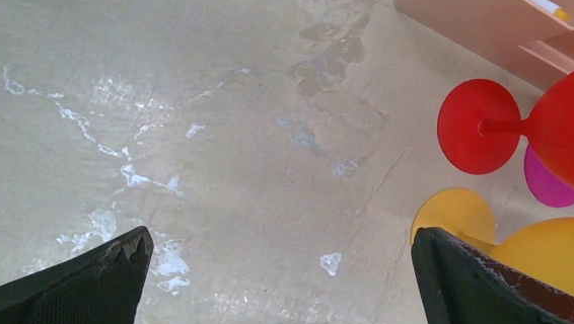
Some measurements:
1. Could you estimate how far the spot at pixel x=395, y=280 is from the camera? Give it in mm.
About 325mm.
2. Give the depth of the spot at pixel x=103, y=317 relative to the camera. Give it in mm.
About 116mm.
3. how about the spot at pixel x=421, y=206, is it farther than 700mm from the camera
No.
4. depth from camera for the spot at pixel x=6, y=223
Give it in mm.
About 271mm.
5. What's the distance from my viewpoint to the spot at pixel x=486, y=222? Give it in mm.
About 337mm.
6. How far into the scene is the spot at pixel x=225, y=156, counting from the camera? Give it in mm.
About 294mm.
